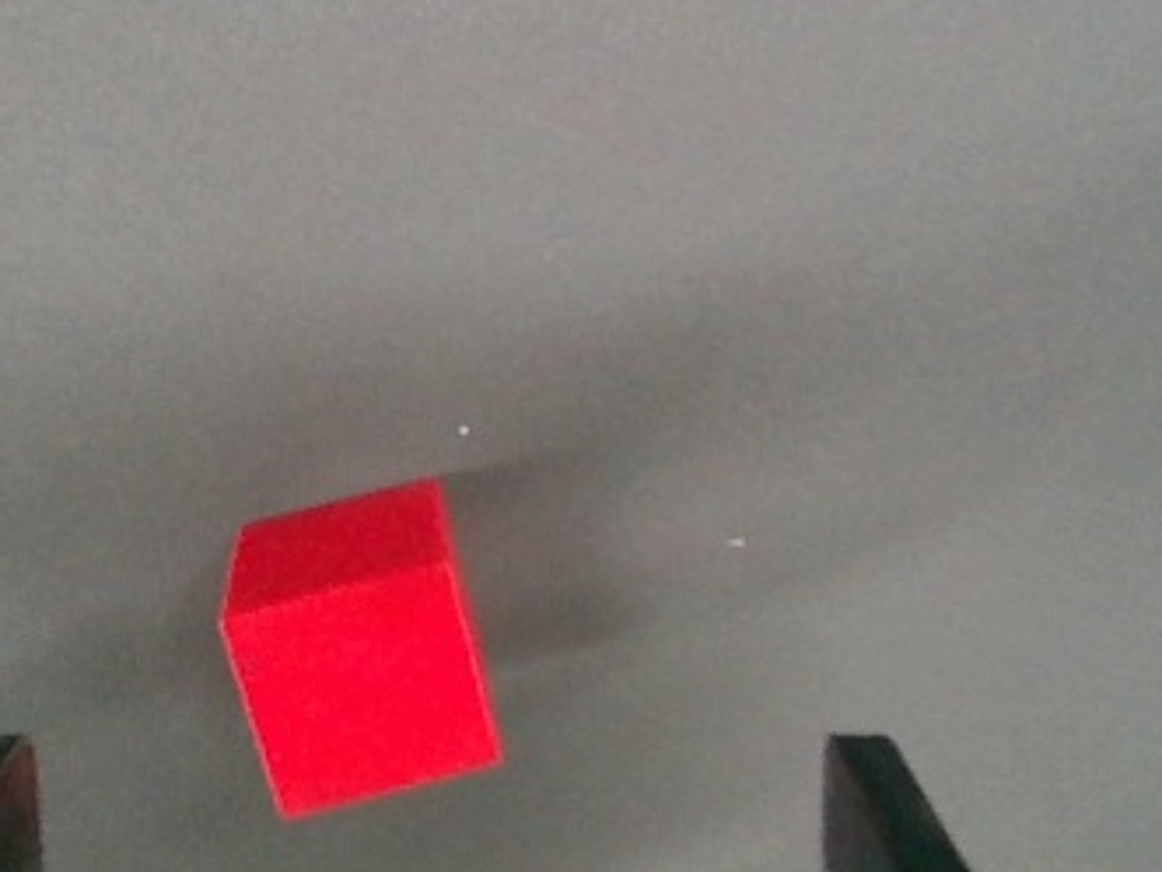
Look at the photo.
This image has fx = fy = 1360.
Q1. Is the width of the red cube located at column 365, row 642 above 0.02 m? Answer yes or no.
A1. Yes

Q2. Depth of the red cube located at column 365, row 642 from the viewer, in m?
A2. I'd estimate 0.200 m.

